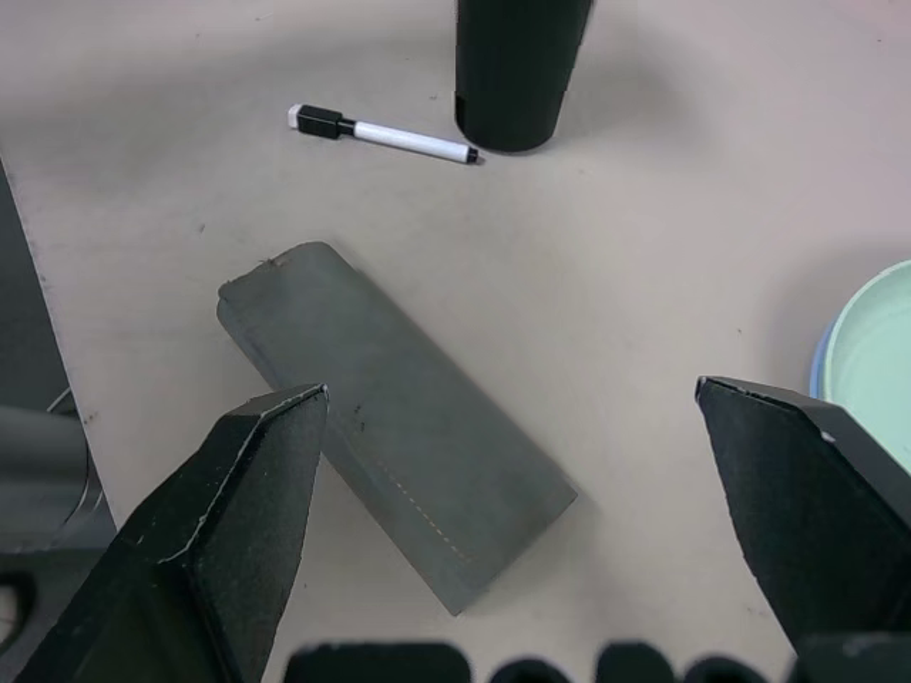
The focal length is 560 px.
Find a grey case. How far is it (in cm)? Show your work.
Position in the image: (450, 477)
Opposite edges: (329, 458), (450, 360)
Span in the image = √((450 - 329)² + (458 - 360)²) = 156 px
True span ≈ 5.7 cm
Depth = focal length × true span / span in the image = 560 × 5.7 / 156 = 20.5 cm
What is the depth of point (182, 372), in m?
0.22
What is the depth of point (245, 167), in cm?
28.0
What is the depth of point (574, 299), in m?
0.25
